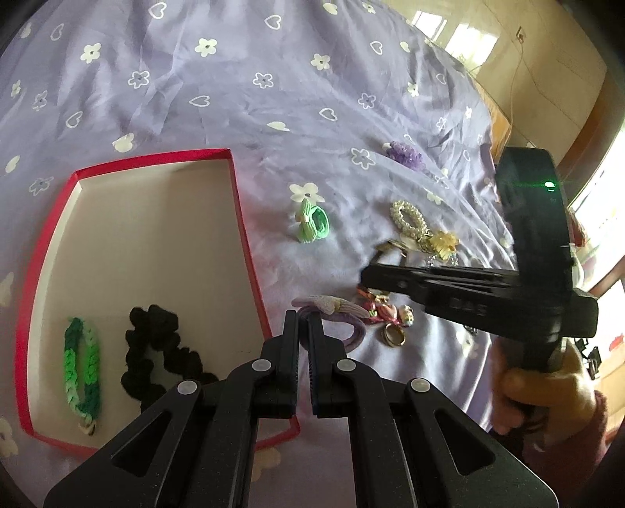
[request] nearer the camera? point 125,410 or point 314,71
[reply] Point 125,410.
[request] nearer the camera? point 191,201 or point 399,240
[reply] Point 191,201.
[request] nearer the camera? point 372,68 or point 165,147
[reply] Point 165,147.
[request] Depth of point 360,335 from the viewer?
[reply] 138 mm.
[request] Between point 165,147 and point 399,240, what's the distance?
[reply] 333 mm.
